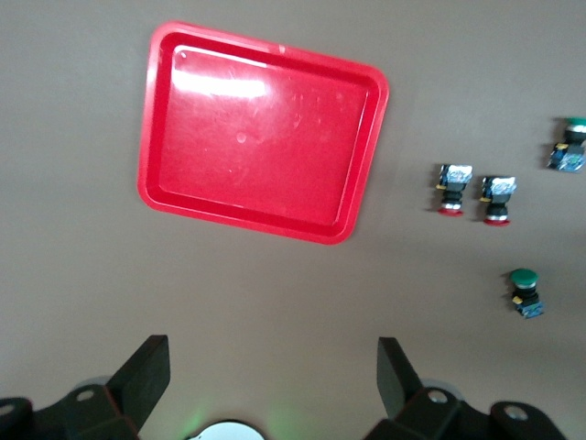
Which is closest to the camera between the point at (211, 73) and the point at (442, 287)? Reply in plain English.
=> The point at (211, 73) is closest.
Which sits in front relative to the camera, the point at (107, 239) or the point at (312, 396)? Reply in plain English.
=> The point at (107, 239), by the look of it.
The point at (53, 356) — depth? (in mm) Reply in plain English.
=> The depth is 641 millimetres.
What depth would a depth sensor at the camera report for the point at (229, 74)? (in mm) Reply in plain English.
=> 511 millimetres, roughly.
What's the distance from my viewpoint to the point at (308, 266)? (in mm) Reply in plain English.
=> Around 597 millimetres.
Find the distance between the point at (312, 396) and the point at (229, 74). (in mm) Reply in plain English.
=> They're about 581 millimetres apart.
